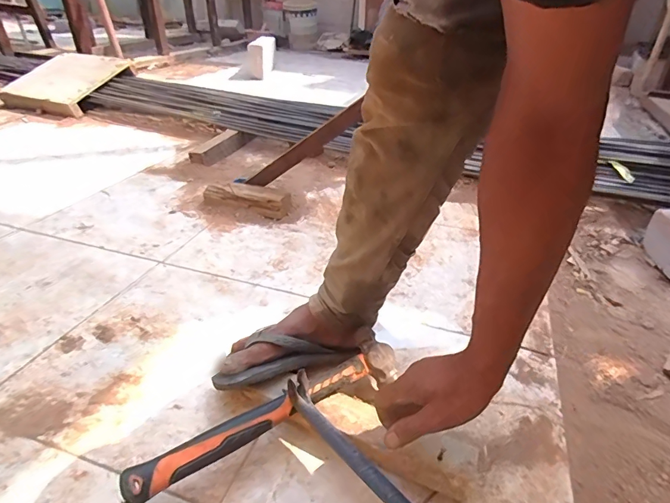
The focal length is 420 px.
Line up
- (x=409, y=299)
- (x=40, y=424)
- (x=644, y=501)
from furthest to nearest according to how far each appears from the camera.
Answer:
(x=409, y=299), (x=40, y=424), (x=644, y=501)

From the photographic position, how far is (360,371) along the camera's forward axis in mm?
590

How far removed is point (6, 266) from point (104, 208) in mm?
286

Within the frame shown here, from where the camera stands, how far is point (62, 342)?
0.693 m

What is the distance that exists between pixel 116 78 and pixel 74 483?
1.851 meters

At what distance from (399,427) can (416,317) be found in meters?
0.352

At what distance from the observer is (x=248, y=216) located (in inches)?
42.44

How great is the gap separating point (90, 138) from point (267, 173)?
2.793 feet

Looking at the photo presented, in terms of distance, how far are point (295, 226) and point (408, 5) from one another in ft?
2.500

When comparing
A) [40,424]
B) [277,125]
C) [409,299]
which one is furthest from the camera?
[277,125]

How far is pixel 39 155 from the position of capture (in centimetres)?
133.6

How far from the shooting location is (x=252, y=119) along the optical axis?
1.641 metres

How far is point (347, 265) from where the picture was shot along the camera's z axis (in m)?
0.549

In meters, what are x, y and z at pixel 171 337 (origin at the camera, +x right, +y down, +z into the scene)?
(-0.275, 0.144, 0.709)

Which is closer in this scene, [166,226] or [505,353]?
[505,353]

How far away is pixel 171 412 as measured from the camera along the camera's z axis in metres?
0.589

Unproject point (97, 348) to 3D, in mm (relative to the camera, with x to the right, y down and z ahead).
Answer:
(-384, 158, 686)

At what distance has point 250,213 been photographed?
1078mm

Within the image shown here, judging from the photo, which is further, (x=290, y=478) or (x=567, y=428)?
(x=567, y=428)

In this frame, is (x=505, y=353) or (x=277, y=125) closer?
(x=505, y=353)

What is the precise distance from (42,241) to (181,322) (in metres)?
0.447

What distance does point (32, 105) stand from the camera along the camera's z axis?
5.496ft

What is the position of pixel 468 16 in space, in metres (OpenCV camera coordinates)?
(0.103, -0.180, 0.315)
